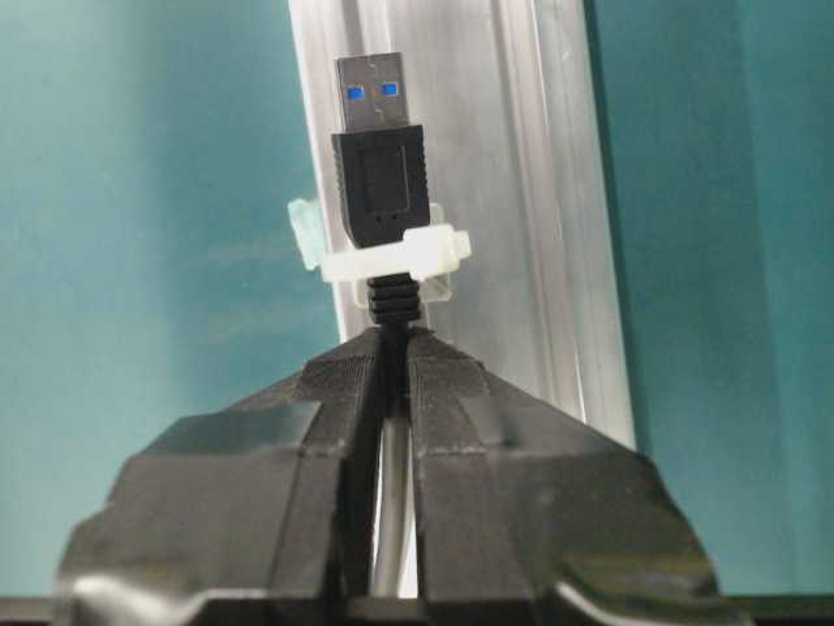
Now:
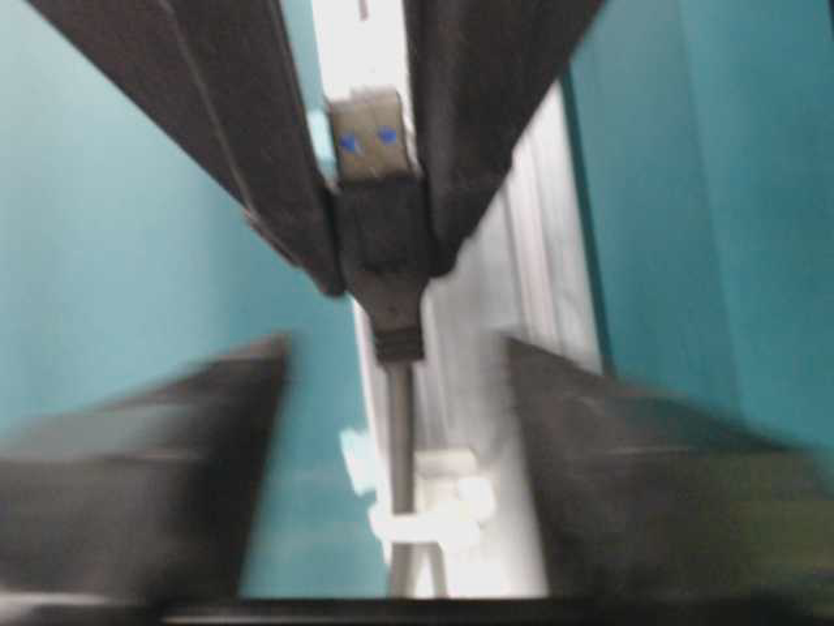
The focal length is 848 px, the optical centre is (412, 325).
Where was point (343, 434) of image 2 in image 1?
[291, 205]
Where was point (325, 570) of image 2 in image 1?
[273, 356]
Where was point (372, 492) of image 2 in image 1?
[324, 268]
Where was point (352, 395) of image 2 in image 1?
[299, 156]
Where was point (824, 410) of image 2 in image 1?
out of view
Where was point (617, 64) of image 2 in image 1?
out of view
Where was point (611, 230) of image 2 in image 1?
out of view
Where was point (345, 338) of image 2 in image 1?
[289, 88]
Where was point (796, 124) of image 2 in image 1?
out of view
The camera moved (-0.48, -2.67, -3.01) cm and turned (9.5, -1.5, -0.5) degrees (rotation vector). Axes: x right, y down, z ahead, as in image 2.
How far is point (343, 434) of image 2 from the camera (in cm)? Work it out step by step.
Same point in image 1: (291, 205)
Lens distortion: small
Corrected for the turn = (291, 205) rotated by (-9.5, 1.5, 0.5) degrees = (315, 346)
Parallax in y = 346 - 434 = -88 px
Pixels from centre = 346 - 325 = 21 px
Depth = (focal length × move down - pixels from centre × move ahead) / parallax = (848 × (-2.67) - 21 × (-3.01)) / (-88) = (-2264.16 - (-63.21)) / (-88) = -2200.95 / (-88) = 25.0 cm
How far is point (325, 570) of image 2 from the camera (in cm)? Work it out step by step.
Same point in image 1: (273, 356)
Lens distortion: small
Corrected for the turn = (273, 356) rotated by (-9.5, 1.5, 0.5) degrees = (292, 497)
Parallax in y = 497 - 570 = -73 px
Pixels from centre = 497 - 325 = 172 px
Depth = (focal length × move down - pixels from centre × move ahead) / parallax = (848 × (-2.67) - 172 × (-3.01)) / (-73) = (-2264.16 - (-517.72)) / (-73) = -1746.44 / (-73) = 23.9 cm
